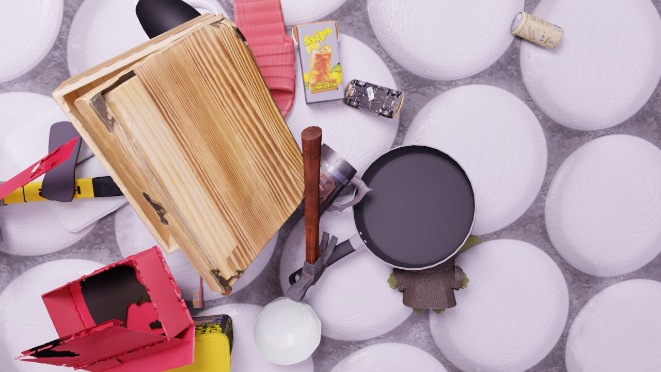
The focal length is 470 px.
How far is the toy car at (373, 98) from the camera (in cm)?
79.1
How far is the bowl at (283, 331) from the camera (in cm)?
82.0
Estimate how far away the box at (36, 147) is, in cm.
76.8
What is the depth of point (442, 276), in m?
0.786
